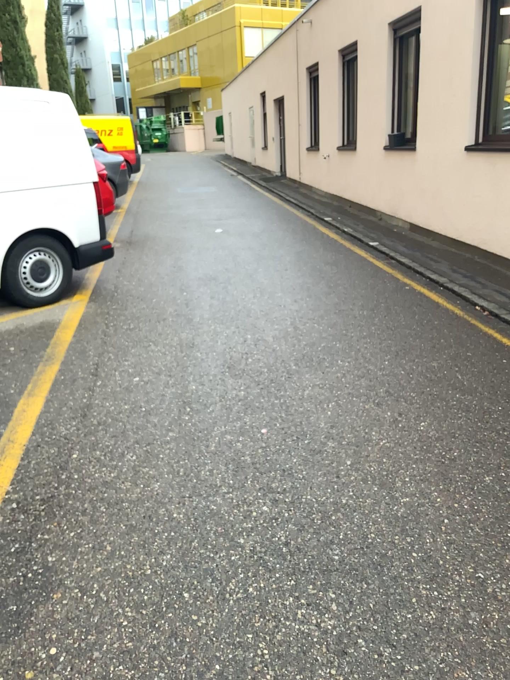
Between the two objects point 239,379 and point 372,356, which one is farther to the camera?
point 372,356

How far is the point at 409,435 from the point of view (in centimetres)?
298

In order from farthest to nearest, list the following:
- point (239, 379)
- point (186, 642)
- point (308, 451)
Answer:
point (239, 379) > point (308, 451) > point (186, 642)

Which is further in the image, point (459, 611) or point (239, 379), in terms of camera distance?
point (239, 379)

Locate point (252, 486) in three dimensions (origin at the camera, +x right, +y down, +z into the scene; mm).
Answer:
(-7, 691, 2566)

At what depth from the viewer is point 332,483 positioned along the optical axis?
8.46 feet

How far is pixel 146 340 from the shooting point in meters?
4.38

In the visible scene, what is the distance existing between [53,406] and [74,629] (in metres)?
1.72

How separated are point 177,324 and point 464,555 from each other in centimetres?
307

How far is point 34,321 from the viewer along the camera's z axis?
4.77m

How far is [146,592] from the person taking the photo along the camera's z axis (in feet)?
6.47

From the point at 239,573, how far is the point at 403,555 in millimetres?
619

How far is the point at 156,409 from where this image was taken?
10.8ft

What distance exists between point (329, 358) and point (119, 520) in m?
2.05

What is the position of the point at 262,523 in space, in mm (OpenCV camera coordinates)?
(37, 777, 2320)

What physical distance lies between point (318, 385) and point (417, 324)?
59.8 inches

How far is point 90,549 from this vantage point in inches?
85.8

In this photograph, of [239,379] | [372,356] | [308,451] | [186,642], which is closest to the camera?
[186,642]

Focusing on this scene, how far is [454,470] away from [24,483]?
199 cm

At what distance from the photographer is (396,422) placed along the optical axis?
123 inches

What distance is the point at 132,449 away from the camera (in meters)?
2.88

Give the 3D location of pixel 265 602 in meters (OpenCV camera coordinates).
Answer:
(0.04, 0.92, 1.93)
